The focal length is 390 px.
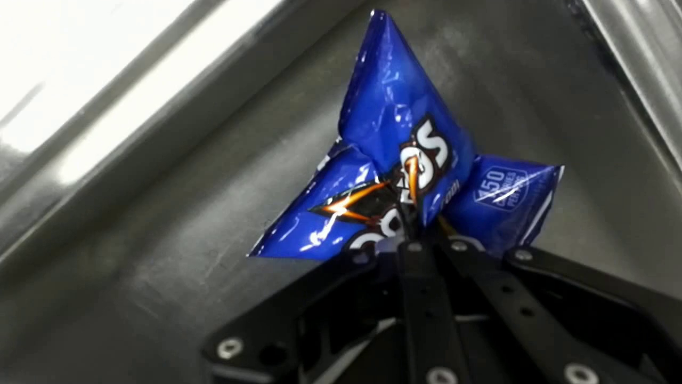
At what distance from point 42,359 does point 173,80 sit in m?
0.212

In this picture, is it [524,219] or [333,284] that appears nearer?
[333,284]

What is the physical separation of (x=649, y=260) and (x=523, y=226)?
20.8 centimetres

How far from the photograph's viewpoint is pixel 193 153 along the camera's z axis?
0.939 feet

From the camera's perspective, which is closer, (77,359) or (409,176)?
(409,176)

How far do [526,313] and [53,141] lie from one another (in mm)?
197

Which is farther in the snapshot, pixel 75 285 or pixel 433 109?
pixel 75 285

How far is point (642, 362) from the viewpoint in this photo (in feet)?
0.305

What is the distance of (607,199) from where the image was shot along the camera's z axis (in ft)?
0.897

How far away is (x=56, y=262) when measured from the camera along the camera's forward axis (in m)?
0.262

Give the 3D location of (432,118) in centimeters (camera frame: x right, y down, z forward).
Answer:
(3.4, -2.6, 14.8)

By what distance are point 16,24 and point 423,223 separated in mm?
187

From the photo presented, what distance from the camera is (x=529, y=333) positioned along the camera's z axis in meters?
0.080

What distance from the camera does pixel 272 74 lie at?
0.253 meters

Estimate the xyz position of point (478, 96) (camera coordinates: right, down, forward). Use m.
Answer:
(0.096, -0.066, 0.279)

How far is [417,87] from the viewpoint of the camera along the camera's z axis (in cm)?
14.6

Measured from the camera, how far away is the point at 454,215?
15.8 cm

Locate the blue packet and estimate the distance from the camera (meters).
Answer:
(391, 118), 0.145 meters
